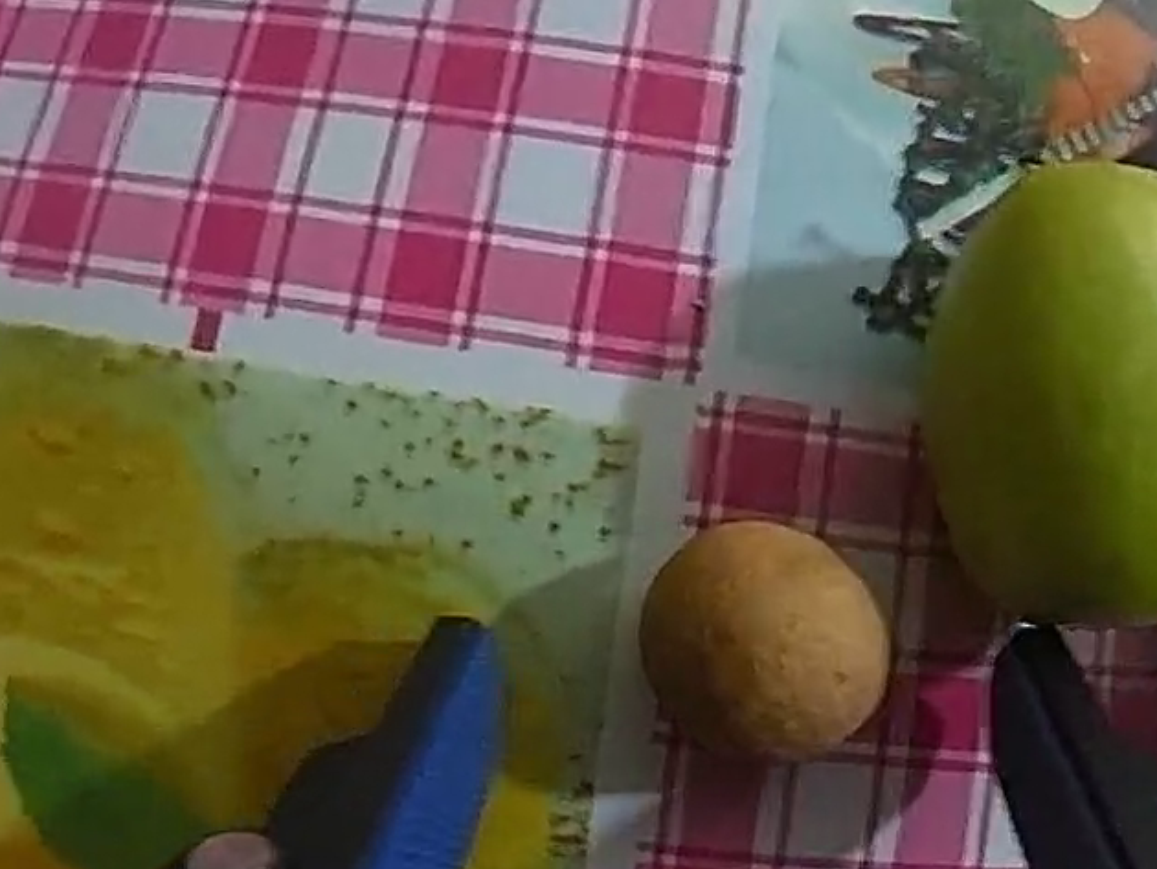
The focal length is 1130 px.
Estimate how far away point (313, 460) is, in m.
0.127
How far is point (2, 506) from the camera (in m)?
0.120
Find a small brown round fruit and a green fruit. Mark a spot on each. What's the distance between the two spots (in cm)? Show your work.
Small brown round fruit: at (761, 631), depth ~ 10.8 cm
Green fruit: at (1097, 383), depth ~ 10.5 cm
Gap in the image plane ~ 4.0 cm
Depth gap = 10.8 - 10.5 = 0.3 cm
Straight-line distance = sqrt(gap in the image plane**2 + depth gap**2) = sqrt(4.0**2 + 0.3**2) = 4.0 cm
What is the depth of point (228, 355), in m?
0.128
